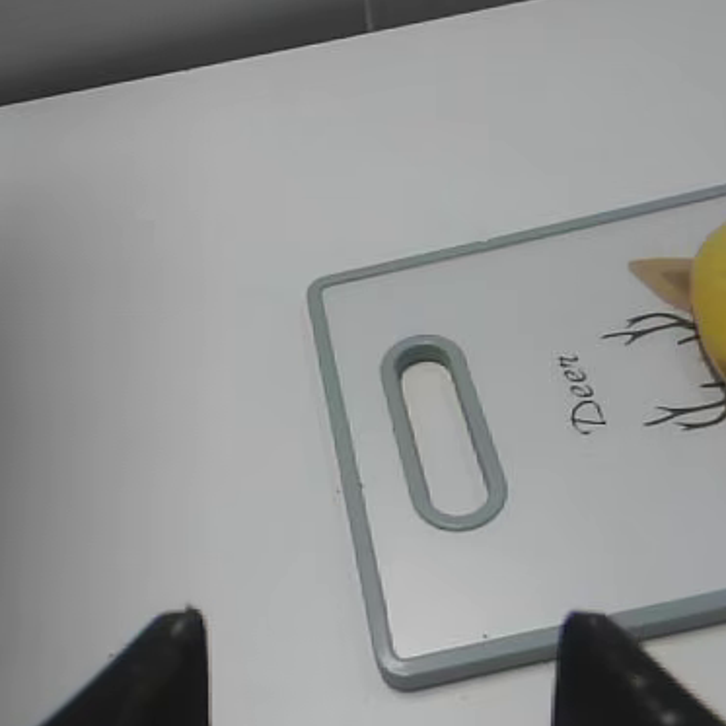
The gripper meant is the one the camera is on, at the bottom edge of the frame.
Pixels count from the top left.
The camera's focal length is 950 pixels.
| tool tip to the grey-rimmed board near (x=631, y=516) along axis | 23.4 centimetres |
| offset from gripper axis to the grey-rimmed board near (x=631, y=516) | 10.0 centimetres right, 8.8 centimetres down |
